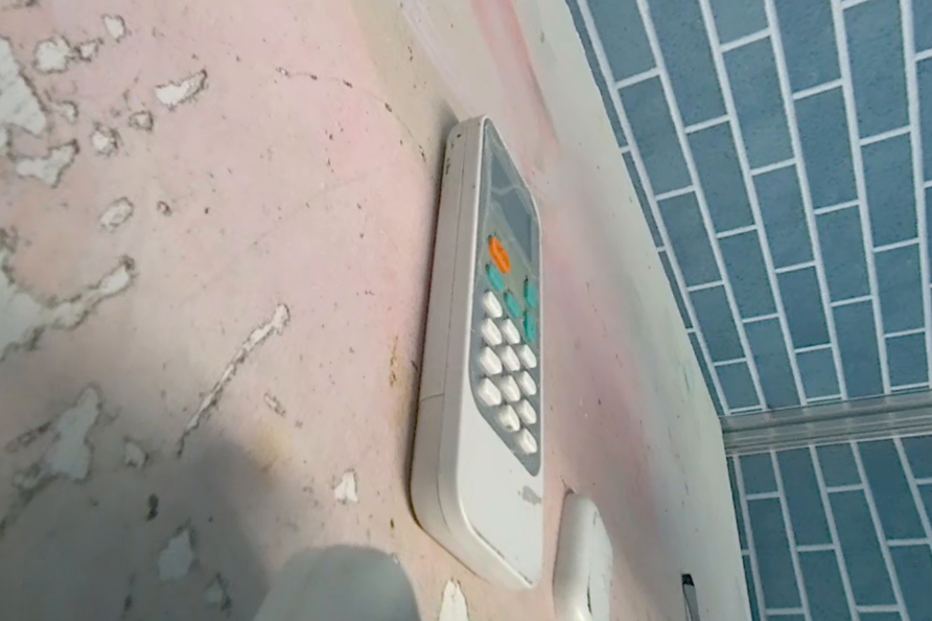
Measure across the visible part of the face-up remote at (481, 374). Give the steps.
Actual size ≈ 13.4 cm
Opposite edges: (474, 571), (491, 123)
Apparent size = √((491 - 474)² + (571 - 123)²) = 448 px
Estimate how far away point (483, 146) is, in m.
0.227
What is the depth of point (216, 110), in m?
0.140
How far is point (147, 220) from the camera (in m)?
0.118
